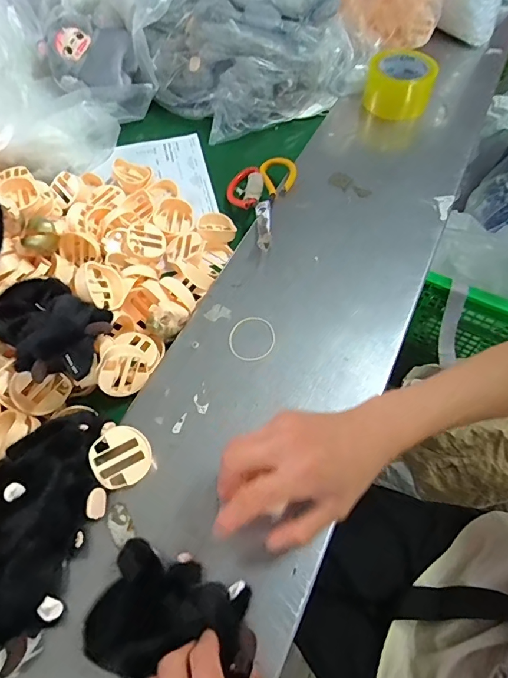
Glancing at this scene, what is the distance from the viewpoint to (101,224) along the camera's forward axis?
0.599 metres

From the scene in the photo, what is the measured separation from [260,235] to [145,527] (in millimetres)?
364

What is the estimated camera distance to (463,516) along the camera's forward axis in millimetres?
507

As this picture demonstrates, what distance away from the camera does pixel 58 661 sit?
35.7 cm

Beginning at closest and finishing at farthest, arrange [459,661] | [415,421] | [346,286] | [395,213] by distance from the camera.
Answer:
[415,421], [459,661], [346,286], [395,213]

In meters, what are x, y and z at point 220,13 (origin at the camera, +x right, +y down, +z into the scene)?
(-0.053, -0.518, 0.694)

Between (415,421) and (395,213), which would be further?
(395,213)

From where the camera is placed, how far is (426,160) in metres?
0.673

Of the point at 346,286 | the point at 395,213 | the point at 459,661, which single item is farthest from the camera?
the point at 395,213

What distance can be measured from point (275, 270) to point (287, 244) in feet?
0.145

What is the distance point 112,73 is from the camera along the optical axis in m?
0.723

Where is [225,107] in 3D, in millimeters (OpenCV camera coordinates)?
(-47, -382, 718)

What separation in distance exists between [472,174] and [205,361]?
1.112 metres

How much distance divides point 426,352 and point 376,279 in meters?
0.467

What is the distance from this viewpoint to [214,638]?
0.319 metres

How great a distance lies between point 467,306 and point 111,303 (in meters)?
0.619

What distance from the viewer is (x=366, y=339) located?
1.658 feet

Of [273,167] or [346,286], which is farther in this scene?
[273,167]

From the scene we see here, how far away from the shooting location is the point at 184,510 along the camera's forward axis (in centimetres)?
41.4

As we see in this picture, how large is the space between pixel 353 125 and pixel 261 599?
71.1 centimetres

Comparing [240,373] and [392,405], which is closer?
[392,405]

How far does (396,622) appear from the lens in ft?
1.482

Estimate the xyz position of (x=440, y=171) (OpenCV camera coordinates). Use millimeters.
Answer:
(281, -253, 656)
